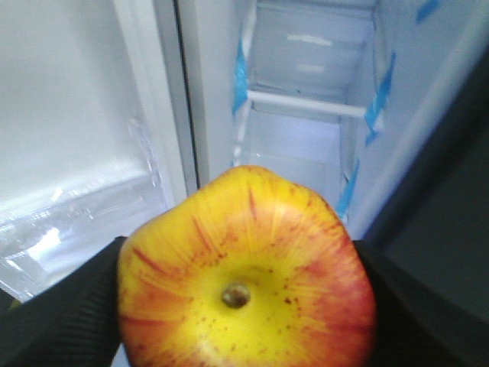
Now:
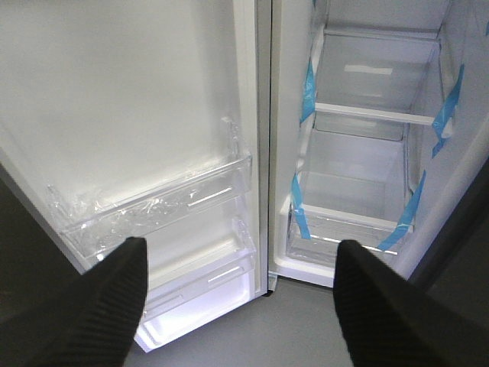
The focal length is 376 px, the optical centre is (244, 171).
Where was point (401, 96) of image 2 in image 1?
[339, 76]
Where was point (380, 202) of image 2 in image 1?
[320, 183]
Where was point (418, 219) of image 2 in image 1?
[352, 207]
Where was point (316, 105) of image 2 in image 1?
[250, 94]
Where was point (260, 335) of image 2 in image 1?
hidden
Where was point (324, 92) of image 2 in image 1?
[262, 71]
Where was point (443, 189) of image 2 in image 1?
[373, 183]
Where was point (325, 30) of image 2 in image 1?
[257, 5]
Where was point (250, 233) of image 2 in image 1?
hidden
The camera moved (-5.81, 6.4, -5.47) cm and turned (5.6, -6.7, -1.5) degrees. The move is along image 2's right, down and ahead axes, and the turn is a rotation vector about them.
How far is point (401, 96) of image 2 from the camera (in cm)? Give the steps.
Match in image 1: (339, 76)
Lens distortion: small
With the camera's turn undone = (339, 76) rotated by (-5.6, 6.7, 1.5) degrees = (387, 115)
Disparity in y = 115 - 96 = 19 px
Pixels from centre = 115 - 171 = -56 px
Depth = (focal length * move down - pixels from centre * move ahead) / disparity = (376 * 6.4 - (-56) * (-5.47)) / 19 = (2406.4 - 306.32) / 19 = 2100.08 / 19 = 110.5 cm
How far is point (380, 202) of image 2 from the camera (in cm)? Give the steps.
Match in image 1: (320, 183)
Lens distortion: small
With the camera's turn undone = (320, 183) rotated by (-5.6, 6.7, 1.5) degrees = (367, 224)
Disparity in y = 224 - 202 = 22 px
Pixels from centre = 224 - 171 = 53 px
Depth = (focal length * move down - pixels from centre * move ahead) / disparity = (376 * 6.4 - 53 * (-5.47)) / 22 = (2406.4 - (-289.91)) / 22 = 2696.31 / 22 = 122.6 cm
